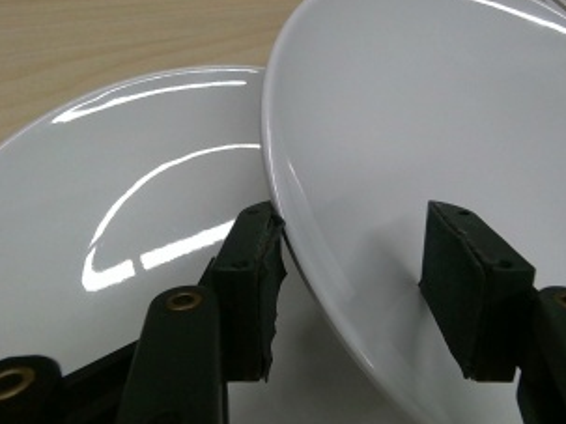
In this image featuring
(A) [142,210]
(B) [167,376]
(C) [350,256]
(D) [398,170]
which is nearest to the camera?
(B) [167,376]

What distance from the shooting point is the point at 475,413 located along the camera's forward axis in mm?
79

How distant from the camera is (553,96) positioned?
0.536 feet

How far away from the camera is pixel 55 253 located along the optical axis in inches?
5.23

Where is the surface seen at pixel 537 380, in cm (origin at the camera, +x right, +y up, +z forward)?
(4.1, -2.7, 6.2)

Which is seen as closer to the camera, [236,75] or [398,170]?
[398,170]

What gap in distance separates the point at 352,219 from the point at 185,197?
8.0cm

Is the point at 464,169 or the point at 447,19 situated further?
the point at 447,19

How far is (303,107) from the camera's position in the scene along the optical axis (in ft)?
0.35

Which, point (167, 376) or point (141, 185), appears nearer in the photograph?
point (167, 376)

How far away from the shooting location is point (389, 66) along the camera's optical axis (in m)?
0.14

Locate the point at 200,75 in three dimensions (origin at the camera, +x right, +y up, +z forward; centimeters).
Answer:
(-3.3, 5.5, 16.8)

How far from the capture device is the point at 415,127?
0.428ft

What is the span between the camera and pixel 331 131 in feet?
0.36

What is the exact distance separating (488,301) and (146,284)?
107 millimetres

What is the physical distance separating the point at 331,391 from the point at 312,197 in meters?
0.07

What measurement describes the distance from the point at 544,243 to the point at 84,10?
0.23 m

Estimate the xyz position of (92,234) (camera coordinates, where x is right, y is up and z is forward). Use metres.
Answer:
(-0.063, -0.007, 0.140)

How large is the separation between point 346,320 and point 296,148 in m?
0.04

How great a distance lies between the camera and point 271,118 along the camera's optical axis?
0.10 meters

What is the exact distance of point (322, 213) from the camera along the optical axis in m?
0.10

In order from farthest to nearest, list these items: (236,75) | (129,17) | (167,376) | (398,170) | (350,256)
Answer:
(129,17)
(236,75)
(398,170)
(350,256)
(167,376)

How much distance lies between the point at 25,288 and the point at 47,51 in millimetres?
120
